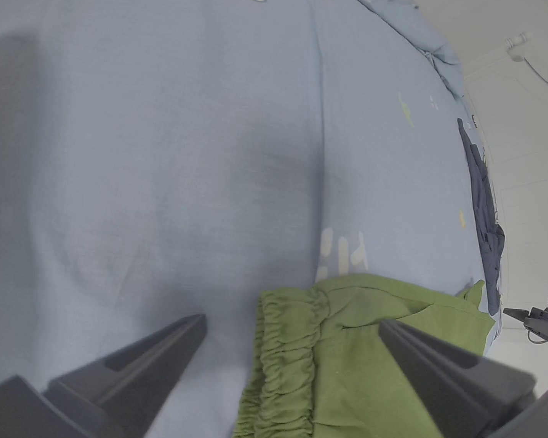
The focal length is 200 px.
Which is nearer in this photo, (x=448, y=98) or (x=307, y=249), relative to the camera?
(x=307, y=249)

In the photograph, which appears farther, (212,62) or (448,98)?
(448,98)

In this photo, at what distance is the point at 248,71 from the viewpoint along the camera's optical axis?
10.9cm

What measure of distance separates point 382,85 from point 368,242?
0.644 feet

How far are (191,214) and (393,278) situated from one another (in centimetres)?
15.0

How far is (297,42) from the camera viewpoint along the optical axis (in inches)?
5.31

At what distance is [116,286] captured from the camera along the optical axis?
66 millimetres

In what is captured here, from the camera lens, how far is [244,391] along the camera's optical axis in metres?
0.08

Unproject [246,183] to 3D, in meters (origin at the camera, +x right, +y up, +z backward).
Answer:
(-0.014, 0.018, -0.098)

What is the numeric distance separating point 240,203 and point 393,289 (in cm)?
11.9

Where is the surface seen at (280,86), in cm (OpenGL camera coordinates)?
(0.3, 8.8, -11.7)

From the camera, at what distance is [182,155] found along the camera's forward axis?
0.09 metres

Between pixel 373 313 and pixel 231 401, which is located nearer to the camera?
pixel 231 401

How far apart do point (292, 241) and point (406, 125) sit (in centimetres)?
21.6

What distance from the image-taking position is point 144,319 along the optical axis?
0.07m

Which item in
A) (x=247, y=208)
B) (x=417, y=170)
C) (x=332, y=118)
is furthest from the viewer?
(x=417, y=170)

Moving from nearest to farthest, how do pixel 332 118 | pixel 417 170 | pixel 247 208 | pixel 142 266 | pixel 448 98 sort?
pixel 142 266, pixel 247 208, pixel 332 118, pixel 417 170, pixel 448 98

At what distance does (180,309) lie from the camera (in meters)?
0.08

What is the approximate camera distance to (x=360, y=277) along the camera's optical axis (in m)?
0.11

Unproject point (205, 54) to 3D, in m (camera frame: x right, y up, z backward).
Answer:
(-0.043, 0.099, -0.097)

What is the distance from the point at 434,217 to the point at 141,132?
0.28 meters

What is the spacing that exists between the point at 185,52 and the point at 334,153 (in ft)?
0.38

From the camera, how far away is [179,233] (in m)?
0.08
